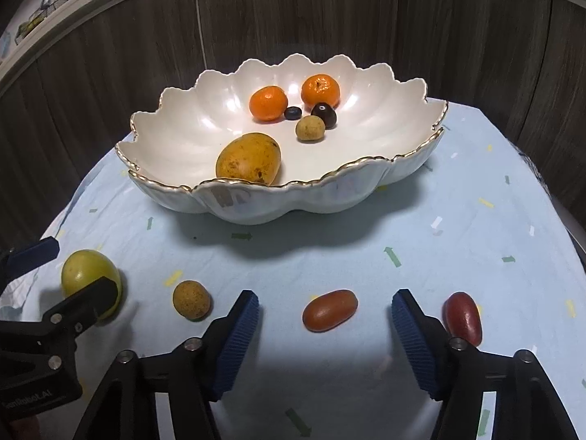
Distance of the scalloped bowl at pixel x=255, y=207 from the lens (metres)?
0.120
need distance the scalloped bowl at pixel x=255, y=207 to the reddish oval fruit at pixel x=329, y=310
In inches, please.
2.5
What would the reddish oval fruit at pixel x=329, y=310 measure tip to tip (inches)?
1.2
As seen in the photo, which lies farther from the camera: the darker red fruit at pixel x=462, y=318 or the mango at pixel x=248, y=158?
mango
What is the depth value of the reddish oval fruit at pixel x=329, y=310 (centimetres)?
12.1
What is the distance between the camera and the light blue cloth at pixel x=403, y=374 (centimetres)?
10.7
